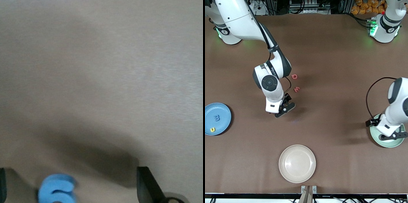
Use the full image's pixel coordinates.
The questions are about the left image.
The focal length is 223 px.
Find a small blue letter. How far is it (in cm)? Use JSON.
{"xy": [56, 199], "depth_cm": 14.3}
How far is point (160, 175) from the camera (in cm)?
15.1
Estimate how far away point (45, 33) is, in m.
0.137
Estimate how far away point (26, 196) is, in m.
0.152
